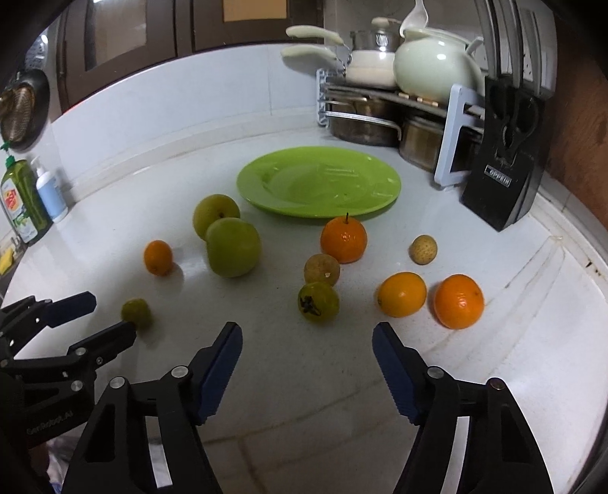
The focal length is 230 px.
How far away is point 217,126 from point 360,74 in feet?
1.139

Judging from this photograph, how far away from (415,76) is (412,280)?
1.033ft

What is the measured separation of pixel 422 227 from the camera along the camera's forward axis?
0.246m

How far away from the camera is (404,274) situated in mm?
158

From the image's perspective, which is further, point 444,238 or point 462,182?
point 462,182

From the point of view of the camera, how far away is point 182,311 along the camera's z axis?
17.2 centimetres

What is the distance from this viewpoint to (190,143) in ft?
1.510

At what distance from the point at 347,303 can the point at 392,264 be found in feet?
0.203

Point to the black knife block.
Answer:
(502, 167)

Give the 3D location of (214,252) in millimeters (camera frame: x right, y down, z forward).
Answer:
(-72, -7, 171)

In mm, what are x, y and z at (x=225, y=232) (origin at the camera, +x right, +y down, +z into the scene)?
(-63, -22, 170)

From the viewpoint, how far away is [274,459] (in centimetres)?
9.8

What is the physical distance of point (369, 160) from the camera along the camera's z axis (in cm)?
33.9

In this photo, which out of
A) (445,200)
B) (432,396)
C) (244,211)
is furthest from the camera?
(445,200)

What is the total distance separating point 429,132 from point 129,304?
1.512 feet

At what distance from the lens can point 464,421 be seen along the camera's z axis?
10.2 cm

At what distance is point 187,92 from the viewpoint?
381 millimetres
